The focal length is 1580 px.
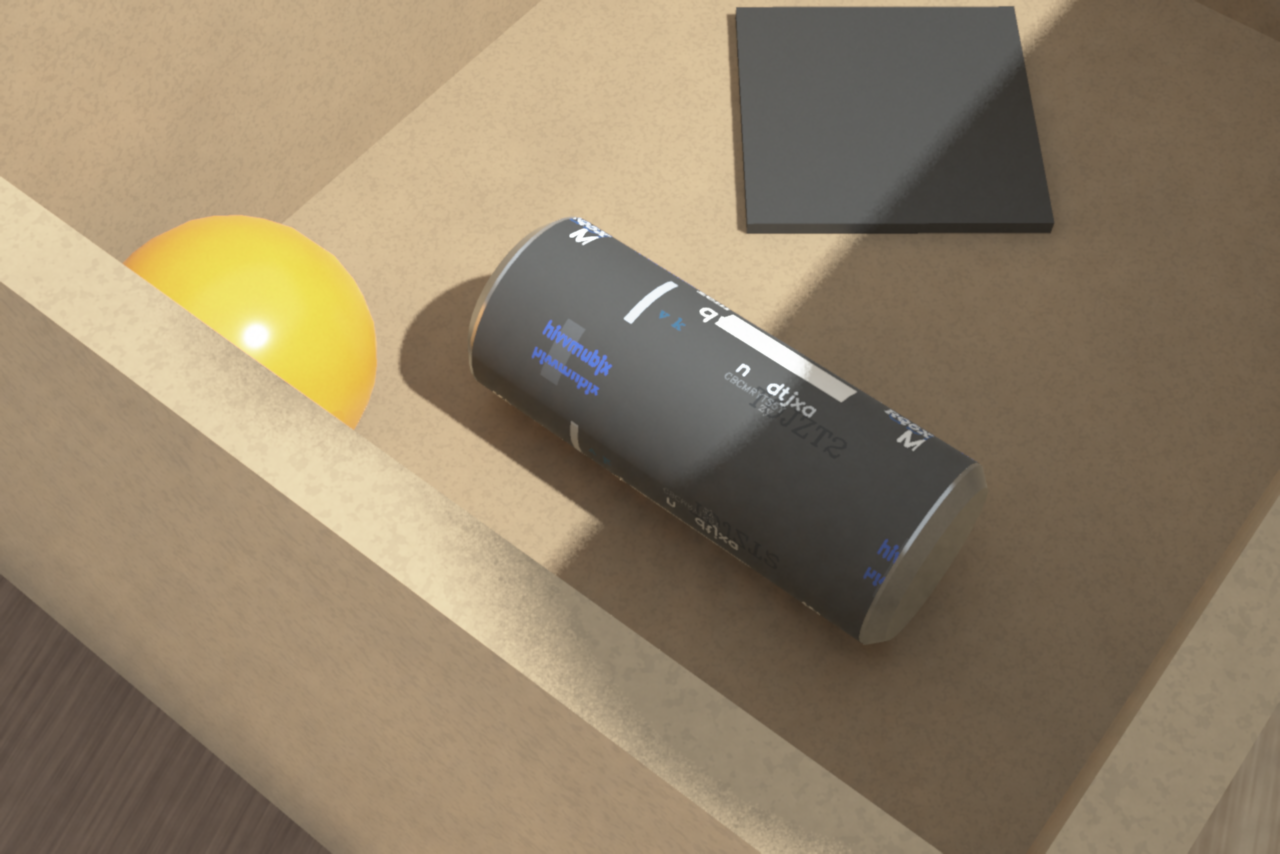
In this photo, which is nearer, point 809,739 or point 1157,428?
point 809,739

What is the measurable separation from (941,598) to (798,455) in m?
0.067

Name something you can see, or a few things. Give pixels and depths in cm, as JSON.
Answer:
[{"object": "can", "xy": [725, 426], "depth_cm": 38.3}]

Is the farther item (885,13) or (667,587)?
(885,13)

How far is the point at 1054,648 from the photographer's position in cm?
40.7

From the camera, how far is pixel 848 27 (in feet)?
1.702

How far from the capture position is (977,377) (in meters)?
0.451

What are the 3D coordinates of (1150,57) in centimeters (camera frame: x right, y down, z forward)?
(16.7, -12.1, 51.9)

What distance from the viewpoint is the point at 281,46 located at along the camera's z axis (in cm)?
43.6

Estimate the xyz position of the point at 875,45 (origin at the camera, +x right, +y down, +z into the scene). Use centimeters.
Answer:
(7.7, -12.4, 51.4)

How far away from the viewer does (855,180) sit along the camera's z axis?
0.484 metres

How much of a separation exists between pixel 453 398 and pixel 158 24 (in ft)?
0.413

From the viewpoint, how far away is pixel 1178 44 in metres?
0.522

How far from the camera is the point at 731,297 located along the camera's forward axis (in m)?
0.466

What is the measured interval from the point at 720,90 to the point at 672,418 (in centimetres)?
16.3

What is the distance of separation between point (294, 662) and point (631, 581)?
178mm

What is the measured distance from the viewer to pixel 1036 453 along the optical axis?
438 millimetres

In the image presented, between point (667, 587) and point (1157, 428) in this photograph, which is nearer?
point (667, 587)
